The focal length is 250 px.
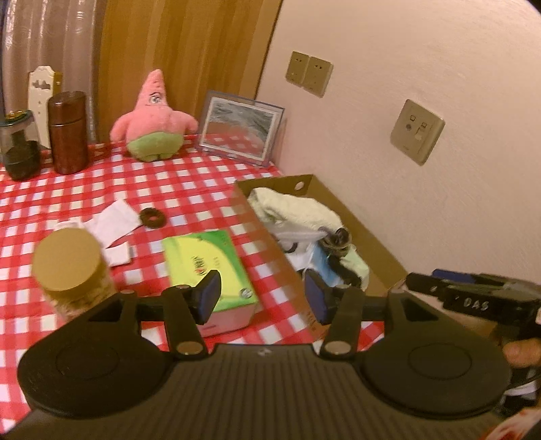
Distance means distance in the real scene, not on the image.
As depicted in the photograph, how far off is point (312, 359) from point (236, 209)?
0.476 metres

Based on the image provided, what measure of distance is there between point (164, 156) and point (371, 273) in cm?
57.1

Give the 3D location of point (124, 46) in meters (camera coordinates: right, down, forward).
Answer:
(-0.367, -0.441, 0.483)

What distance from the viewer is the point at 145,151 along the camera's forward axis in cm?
57.0

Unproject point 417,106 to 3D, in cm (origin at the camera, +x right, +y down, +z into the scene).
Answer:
(25.9, -18.3, 34.2)

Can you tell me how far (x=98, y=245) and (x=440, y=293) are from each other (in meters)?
0.346

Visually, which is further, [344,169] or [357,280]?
[344,169]

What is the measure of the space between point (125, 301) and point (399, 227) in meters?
0.458

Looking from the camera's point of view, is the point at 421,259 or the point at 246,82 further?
the point at 246,82

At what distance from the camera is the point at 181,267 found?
0.302m

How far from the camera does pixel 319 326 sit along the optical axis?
0.333 m

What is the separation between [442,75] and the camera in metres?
0.287

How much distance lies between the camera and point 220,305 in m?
0.274

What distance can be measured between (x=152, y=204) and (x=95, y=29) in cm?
124.5

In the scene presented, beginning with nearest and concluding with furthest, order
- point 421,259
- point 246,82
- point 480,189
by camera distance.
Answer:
point 480,189, point 421,259, point 246,82

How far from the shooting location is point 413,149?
0.367 metres

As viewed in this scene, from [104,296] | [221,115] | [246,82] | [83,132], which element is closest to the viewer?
[104,296]

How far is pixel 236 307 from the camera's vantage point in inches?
11.10

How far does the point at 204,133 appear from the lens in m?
0.670

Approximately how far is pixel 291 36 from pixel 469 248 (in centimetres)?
66.9

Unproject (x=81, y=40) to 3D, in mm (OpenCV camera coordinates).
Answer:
(-988, -944, 852)

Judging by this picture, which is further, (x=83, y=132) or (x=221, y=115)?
(x=221, y=115)

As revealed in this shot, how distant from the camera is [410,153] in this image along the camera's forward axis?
37.4 centimetres
